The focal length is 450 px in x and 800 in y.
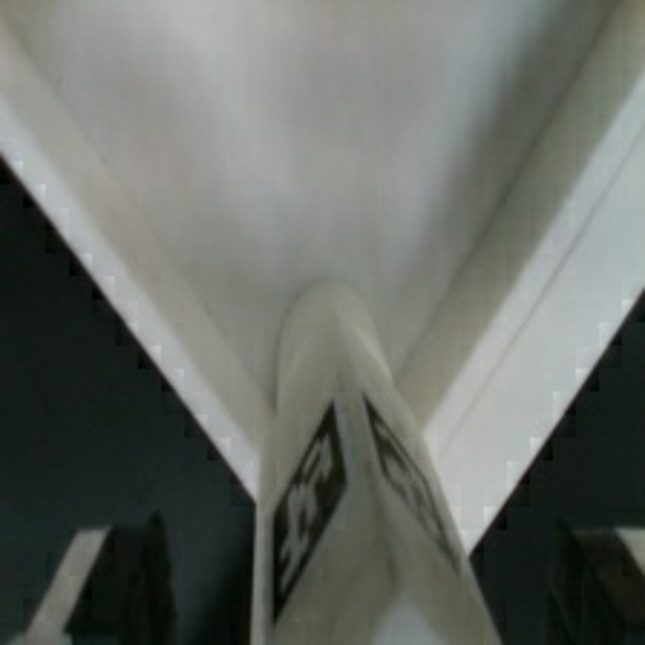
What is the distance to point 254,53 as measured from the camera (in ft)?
0.428

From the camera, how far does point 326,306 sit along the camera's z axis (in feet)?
0.430

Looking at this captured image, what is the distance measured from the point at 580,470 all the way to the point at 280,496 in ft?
0.408

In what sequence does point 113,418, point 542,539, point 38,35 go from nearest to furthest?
point 38,35
point 113,418
point 542,539

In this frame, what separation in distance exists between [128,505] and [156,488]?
10mm

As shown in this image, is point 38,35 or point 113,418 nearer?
point 38,35

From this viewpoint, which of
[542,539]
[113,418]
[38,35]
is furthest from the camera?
[542,539]

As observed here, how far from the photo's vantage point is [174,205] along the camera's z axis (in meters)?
0.136

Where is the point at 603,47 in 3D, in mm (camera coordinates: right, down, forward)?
(80, -44, 132)

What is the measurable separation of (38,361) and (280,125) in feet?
0.287

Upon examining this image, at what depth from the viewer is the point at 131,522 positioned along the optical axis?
0.158m

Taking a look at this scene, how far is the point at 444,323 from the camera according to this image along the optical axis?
5.57 inches

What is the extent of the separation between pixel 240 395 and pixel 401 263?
0.182 ft

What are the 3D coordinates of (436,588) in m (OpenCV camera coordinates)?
(0.016, 0.022, 0.065)

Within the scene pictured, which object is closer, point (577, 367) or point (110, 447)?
point (577, 367)

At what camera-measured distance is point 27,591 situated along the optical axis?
159 millimetres

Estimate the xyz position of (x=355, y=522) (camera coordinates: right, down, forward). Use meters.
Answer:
(0.004, 0.018, 0.070)

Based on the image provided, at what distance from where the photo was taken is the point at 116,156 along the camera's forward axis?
0.433 feet

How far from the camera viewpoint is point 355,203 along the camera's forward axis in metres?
0.141

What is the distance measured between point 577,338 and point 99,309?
141 mm

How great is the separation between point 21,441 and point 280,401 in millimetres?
91

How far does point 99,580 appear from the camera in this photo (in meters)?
0.071
